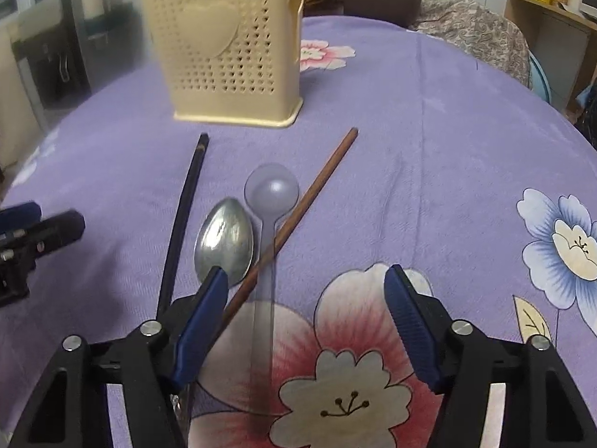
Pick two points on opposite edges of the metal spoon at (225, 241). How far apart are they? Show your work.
Physical size ≈ 3.6 cm
Edges: (197, 234), (258, 250)
Size in pixels = √((258 - 197)² + (250 - 234)²) = 63 px
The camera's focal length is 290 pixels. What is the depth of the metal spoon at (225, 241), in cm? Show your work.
Depth = focal length × physical size / size in pixels = 290 × 3.6 / 63 = 16.6 cm
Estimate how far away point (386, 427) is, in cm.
9.7
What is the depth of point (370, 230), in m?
0.179
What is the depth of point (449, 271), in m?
0.156
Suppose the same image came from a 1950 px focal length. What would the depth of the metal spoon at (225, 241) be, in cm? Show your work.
Depth = focal length × physical size / size in pixels = 1950 × 3.6 / 63 = 111.4 cm
